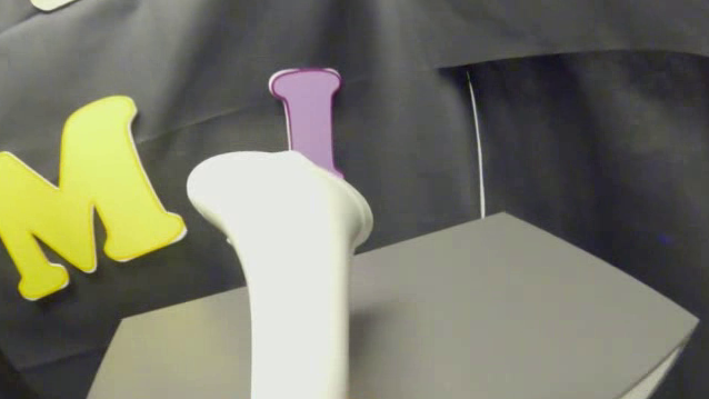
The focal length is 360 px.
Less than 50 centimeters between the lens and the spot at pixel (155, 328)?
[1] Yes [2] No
[1]
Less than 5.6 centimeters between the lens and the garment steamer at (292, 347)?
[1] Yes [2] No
[2]
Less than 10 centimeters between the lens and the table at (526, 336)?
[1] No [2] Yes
[1]
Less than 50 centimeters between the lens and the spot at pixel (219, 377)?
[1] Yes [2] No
[1]
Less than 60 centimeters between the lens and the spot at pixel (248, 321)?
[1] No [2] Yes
[2]
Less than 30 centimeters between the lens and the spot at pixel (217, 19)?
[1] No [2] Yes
[1]
